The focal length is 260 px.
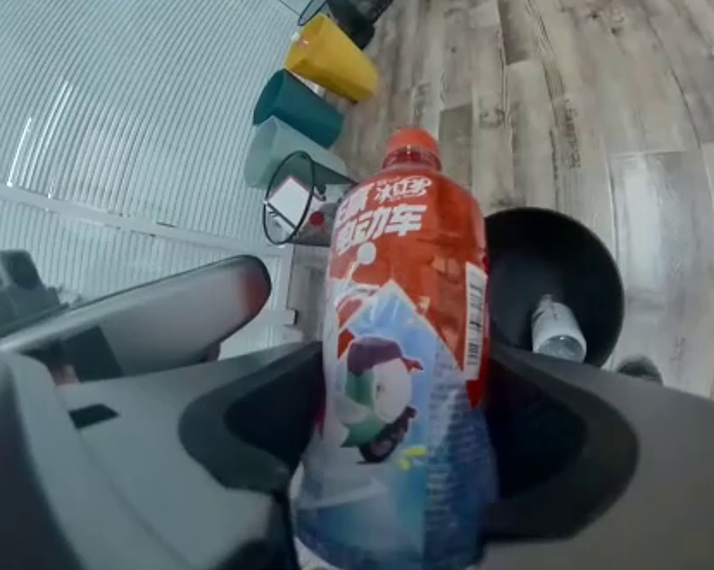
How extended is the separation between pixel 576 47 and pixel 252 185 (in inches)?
36.61

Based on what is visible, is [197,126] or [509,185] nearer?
[509,185]

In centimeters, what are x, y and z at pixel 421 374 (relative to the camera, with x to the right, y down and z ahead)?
(1.7, 2.5, 7.0)

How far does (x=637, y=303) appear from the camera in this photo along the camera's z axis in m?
0.291

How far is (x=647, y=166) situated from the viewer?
0.810 feet

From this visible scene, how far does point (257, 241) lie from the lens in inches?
36.64

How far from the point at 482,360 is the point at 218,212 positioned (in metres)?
0.931

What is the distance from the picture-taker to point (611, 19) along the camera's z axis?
202 mm

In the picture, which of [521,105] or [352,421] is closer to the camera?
[352,421]

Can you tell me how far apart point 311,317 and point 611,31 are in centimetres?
117.7

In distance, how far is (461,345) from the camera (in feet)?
0.240

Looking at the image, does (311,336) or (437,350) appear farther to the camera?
(311,336)

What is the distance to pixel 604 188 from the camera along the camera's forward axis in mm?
313

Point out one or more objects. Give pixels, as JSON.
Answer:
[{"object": "clear bottle", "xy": [557, 329]}, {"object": "black bin", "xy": [594, 238]}]

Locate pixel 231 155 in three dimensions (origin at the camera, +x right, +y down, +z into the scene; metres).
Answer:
(-0.447, -0.417, 0.798)

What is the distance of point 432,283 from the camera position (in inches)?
2.85

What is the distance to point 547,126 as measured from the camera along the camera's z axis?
1.219 ft

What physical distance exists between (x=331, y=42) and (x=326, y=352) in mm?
865
